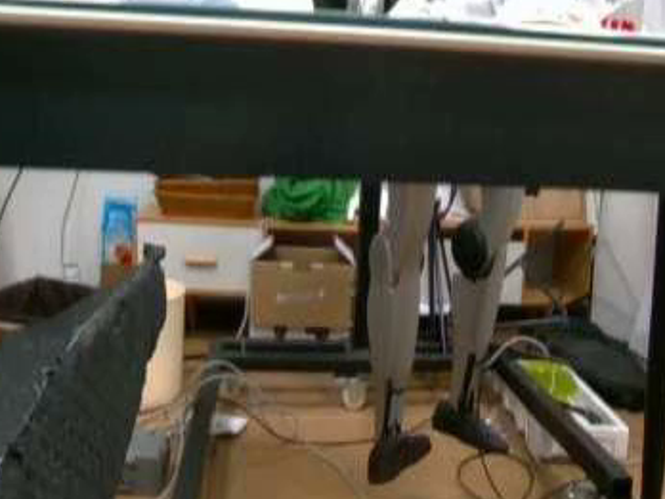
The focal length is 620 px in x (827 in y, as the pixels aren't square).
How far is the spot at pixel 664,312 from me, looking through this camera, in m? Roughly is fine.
Roughly 1.01m from the viewpoint.
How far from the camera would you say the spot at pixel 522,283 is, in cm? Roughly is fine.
267cm.
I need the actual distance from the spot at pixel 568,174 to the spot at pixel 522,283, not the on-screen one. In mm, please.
Close to 2527mm.
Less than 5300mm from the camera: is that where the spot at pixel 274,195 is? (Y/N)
Y.
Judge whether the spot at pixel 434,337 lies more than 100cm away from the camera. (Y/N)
Y.
